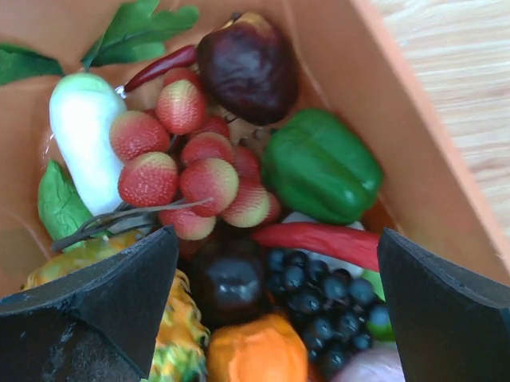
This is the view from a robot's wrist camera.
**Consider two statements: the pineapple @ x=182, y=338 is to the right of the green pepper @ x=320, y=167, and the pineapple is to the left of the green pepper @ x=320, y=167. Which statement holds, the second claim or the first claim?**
The second claim.

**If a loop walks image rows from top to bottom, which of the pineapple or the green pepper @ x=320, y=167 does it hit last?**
The pineapple.

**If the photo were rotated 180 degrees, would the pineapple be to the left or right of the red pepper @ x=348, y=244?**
Right.

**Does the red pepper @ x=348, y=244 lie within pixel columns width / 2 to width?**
Yes.

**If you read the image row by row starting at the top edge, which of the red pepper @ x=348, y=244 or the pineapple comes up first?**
The red pepper.

